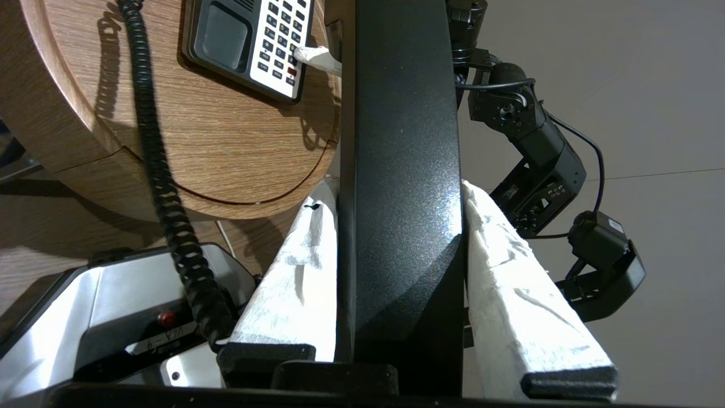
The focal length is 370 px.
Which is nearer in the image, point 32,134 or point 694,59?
point 32,134

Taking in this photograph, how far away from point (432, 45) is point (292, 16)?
1.333 feet

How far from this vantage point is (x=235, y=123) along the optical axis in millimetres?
446

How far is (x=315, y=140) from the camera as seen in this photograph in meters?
0.558

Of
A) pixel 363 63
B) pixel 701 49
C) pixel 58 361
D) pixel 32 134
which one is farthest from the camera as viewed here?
pixel 701 49

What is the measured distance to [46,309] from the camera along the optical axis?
536mm

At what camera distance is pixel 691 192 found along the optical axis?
723 mm

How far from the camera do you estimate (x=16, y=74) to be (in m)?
0.314

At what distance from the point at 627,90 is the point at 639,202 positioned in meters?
0.238

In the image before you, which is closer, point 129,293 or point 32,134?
point 32,134

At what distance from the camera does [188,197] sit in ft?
1.256

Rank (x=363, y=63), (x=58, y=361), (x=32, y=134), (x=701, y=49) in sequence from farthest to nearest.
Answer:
(x=701, y=49) > (x=58, y=361) > (x=32, y=134) > (x=363, y=63)

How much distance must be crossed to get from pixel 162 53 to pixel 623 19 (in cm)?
87.7

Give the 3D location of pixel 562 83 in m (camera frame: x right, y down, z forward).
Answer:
(0.455, -0.285, 0.832)

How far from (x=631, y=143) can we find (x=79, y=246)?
47.95 inches

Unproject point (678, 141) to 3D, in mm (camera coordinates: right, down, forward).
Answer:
(631, -134, 728)

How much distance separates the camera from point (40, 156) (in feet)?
1.264

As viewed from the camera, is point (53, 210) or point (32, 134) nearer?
point (32, 134)

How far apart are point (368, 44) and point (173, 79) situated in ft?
1.121

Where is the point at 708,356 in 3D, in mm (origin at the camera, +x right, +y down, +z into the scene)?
(691, 298, 730)

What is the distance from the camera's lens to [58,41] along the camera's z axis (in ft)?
0.989

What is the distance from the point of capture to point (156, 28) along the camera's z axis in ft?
1.212

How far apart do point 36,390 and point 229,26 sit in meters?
0.578
